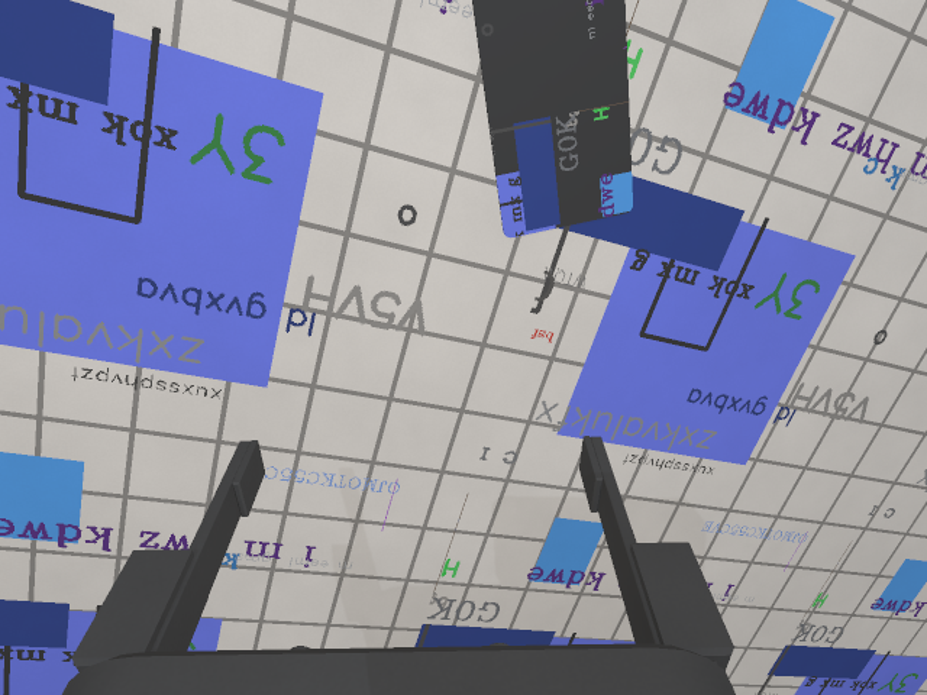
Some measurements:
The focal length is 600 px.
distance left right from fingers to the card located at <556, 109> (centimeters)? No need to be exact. right by 5
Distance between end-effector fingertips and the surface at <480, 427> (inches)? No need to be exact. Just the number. 4
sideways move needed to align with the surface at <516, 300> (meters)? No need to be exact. right by 0.04
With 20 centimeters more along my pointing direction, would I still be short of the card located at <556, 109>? No
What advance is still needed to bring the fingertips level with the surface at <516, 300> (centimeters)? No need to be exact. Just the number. 9
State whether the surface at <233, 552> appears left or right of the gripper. left
